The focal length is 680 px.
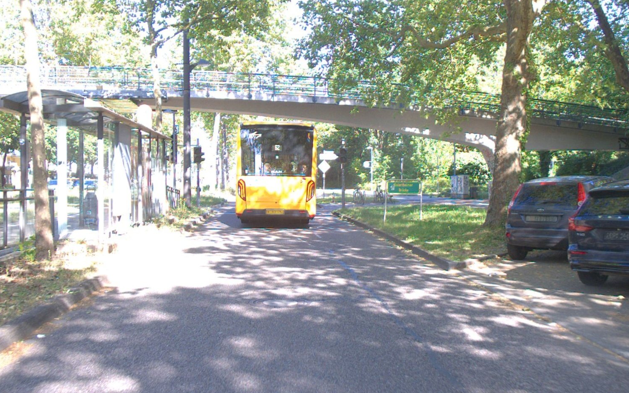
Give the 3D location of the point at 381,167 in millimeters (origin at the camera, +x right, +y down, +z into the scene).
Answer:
(7401, -3114, 75957)

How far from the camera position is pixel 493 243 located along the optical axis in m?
14.4

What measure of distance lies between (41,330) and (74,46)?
4422 cm

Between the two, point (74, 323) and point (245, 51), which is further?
point (245, 51)

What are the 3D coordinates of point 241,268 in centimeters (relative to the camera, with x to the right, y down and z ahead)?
(-125, 119, 1176)

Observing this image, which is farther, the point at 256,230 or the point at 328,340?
the point at 256,230

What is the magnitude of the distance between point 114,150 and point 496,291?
27.0 ft

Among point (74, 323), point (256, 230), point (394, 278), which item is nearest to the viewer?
point (74, 323)

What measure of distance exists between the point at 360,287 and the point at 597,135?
3326 cm

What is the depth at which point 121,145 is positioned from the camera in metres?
14.2

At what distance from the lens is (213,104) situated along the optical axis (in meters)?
35.3

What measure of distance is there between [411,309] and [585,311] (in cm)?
198

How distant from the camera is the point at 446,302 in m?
8.66

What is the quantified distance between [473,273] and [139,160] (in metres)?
9.00

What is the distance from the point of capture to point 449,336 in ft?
22.4

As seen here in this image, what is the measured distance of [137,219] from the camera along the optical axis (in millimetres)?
16166

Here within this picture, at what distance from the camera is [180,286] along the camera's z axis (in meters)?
9.58

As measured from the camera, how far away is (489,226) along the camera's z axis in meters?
15.7

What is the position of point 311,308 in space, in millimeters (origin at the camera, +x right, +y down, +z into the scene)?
(-29, 1257, 8092)

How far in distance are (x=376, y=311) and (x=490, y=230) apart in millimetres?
7887

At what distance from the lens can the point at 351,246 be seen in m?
15.8

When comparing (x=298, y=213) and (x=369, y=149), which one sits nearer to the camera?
(x=298, y=213)

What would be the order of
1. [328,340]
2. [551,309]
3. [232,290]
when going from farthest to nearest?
[232,290] > [551,309] > [328,340]
